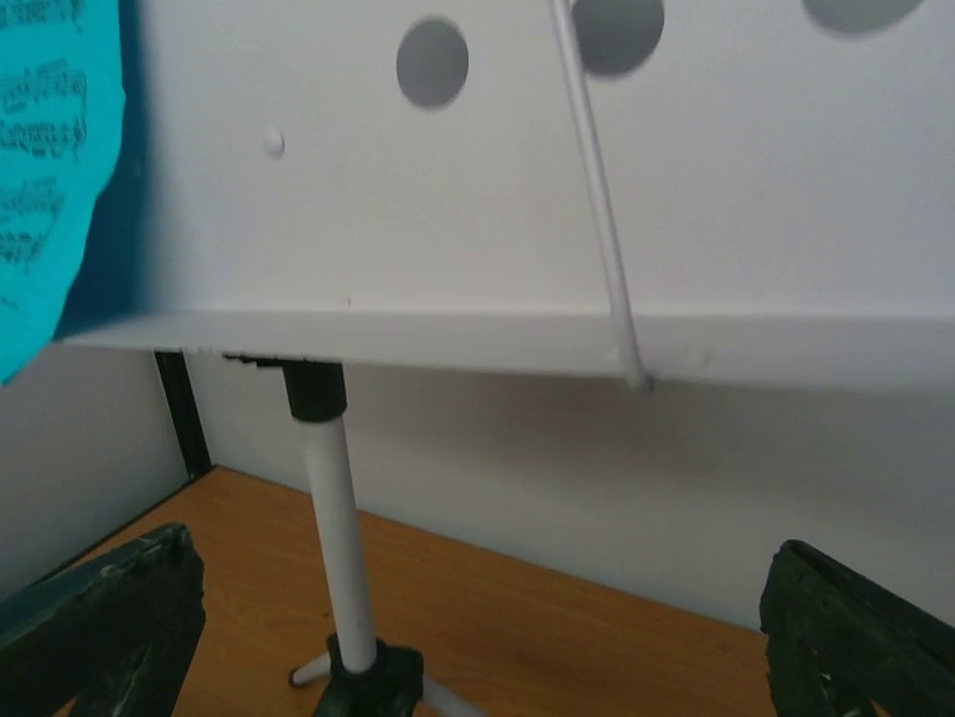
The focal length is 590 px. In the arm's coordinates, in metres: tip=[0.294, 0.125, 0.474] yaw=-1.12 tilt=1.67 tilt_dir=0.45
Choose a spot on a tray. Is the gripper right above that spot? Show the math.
Tray: at (493, 179)
Where the gripper would land: below the picture
Error right in the picture ≈ 0.002 m
Error up in the picture ≈ 0.061 m
Picture right, in the arm's axes = (cos(yaw), sin(yaw)) = (cos(-1.12), sin(-1.12)) = (0.436, -0.900)
Picture up, in the arm's axes = (-sin(yaw), cos(yaw)) = (0.900, 0.436)
Move = error right × picture right + error up × picture up = 0.002 × (0.436, -0.900) + 0.061 × (0.900, 0.436) = (0.056, 0.025) m
Goal = tip + move = (0.294, 0.125) + (0.056, 0.025) = (0.350, 0.150) m
Length of the move = √(0.056² + 0.025²) = 0.061 m
Lined up (within 0.02 m)? 0.061 ≥ 0.02, so no
